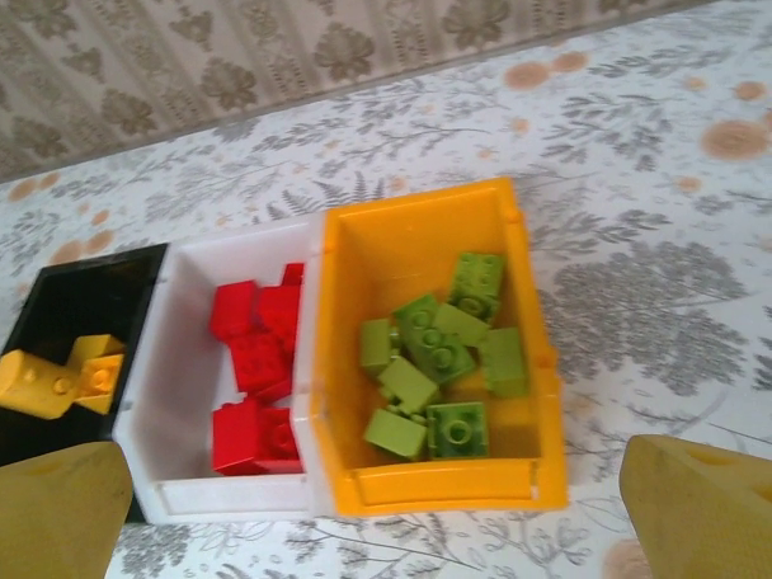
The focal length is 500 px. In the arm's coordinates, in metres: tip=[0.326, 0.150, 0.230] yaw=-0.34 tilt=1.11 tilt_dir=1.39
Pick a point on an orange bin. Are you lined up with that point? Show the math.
Orange bin: pixel (379, 250)
Going straight down, the gripper lands at: (500, 574)
Error right in the image ≈ -0.045 m
Error up in the image ≈ 0.192 m
Image right, in the arm's axes = (cos(yaw), sin(yaw)) = (cos(-0.34), sin(-0.34)) = (0.943, -0.333)
Image up, in the arm's axes = (-sin(yaw), cos(yaw)) = (0.333, 0.943)
Move = error right * image right + error up * image up = -0.045 * (0.943, -0.333) + 0.192 * (0.333, 0.943) = (0.022, 0.196) m
Goal = tip + move = (0.326, 0.150) + (0.022, 0.196) = (0.348, 0.346) m
Length of the move = sqrt(0.022^2 + 0.196^2) = 0.197 m
Lined up (within 0.02 m)? 0.197 >= 0.02, so no
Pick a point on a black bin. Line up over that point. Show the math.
Black bin: pixel (88, 288)
Going straight down, the gripper lands at: (500, 574)
Error right in the image ≈ -0.282 m
Error up in the image ≈ 0.205 m
Image right, in the arm's axes = (cos(yaw), sin(yaw)) = (cos(-0.34), sin(-0.34)) = (0.943, -0.333)
Image up, in the arm's axes = (-sin(yaw), cos(yaw)) = (0.333, 0.943)
Move = error right * image right + error up * image up = -0.282 * (0.943, -0.333) + 0.205 * (0.333, 0.943) = (-0.198, 0.287) m
Goal = tip + move = (0.326, 0.150) + (-0.198, 0.287) = (0.128, 0.437) m
Length of the move = sqrt((-0.198)^2 + 0.287^2) = 0.349 m
Already lined up (within 0.02 m)? 0.349 >= 0.02, so no
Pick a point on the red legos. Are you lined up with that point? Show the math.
Red legos: pixel (253, 352)
Going straight down, the gripper lands at: (500, 574)
Error right in the image ≈ -0.134 m
Error up in the image ≈ 0.130 m
Image right, in the arm's axes = (cos(yaw), sin(yaw)) = (cos(-0.34), sin(-0.34)) = (0.943, -0.333)
Image up, in the arm's axes = (-sin(yaw), cos(yaw)) = (0.333, 0.943)
Move = error right * image right + error up * image up = -0.134 * (0.943, -0.333) + 0.130 * (0.333, 0.943) = (-0.083, 0.167) m
Goal = tip + move = (0.326, 0.150) + (-0.083, 0.167) = (0.243, 0.317) m
Length of the move = sqrt((-0.083)^2 + 0.167^2) = 0.186 m
Lined up (within 0.02 m)? 0.186 >= 0.02, so no
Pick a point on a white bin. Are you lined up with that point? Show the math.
White bin: pixel (182, 352)
Going straight down, the gripper lands at: (500, 574)
Error right in the image ≈ -0.185 m
Error up in the image ≈ 0.135 m
Image right, in the arm's axes = (cos(yaw), sin(yaw)) = (cos(-0.34), sin(-0.34)) = (0.943, -0.333)
Image up, in the arm's axes = (-sin(yaw), cos(yaw)) = (0.333, 0.943)
Move = error right * image right + error up * image up = -0.185 * (0.943, -0.333) + 0.135 * (0.333, 0.943) = (-0.130, 0.189) m
Goal = tip + move = (0.326, 0.150) + (-0.130, 0.189) = (0.196, 0.339) m
Length of the move = sqrt((-0.130)^2 + 0.189^2) = 0.229 m
Lined up (within 0.02 m)? 0.229 >= 0.02, so no
